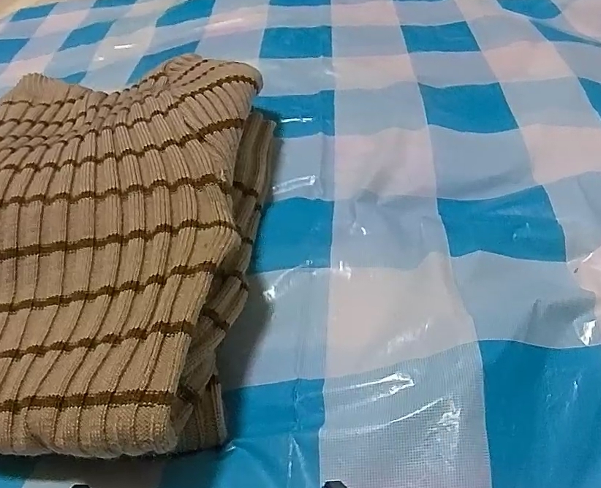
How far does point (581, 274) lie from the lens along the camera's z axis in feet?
0.693

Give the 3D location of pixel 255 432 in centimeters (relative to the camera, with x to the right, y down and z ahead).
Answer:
(-1.4, 6.3, 17.5)

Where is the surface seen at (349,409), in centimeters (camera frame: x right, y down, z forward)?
(1.7, 5.4, 17.6)

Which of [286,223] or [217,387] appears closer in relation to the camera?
[217,387]

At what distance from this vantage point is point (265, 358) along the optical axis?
0.200 m

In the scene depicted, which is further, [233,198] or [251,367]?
[233,198]

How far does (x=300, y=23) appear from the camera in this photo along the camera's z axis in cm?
44.2

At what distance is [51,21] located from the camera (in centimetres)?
57.0

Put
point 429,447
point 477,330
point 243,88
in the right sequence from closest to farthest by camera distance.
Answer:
point 429,447 → point 477,330 → point 243,88

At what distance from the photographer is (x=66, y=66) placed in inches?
18.76

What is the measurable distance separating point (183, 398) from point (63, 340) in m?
0.054

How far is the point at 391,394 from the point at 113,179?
148 mm

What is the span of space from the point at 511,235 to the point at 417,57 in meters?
0.195

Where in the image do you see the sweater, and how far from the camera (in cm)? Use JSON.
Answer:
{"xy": [69, 269], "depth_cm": 21.0}

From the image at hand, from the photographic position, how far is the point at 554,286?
0.204 meters

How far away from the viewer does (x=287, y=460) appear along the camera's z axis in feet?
0.541

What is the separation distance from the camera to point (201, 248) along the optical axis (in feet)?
0.651
